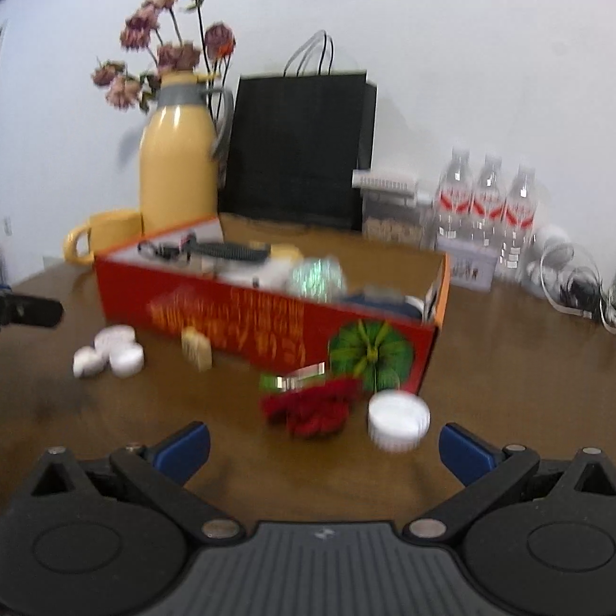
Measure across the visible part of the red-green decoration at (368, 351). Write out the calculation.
Real size ≈ 5.5 cm
Edges: (336, 335), (409, 372)
Apparent size = √((409 - 336)² + (372 - 335)²) = 82 px
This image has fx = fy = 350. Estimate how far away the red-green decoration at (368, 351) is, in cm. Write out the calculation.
Distance from the camera = focal length × real size / apparent size = 350 × 5.5 / 82 = 23.5 cm
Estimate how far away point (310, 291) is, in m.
0.317
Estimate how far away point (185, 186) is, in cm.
48.8
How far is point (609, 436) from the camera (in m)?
0.228
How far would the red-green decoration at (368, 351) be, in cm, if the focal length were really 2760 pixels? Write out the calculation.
Distance from the camera = focal length × real size / apparent size = 2760 × 5.5 / 82 = 185.1 cm
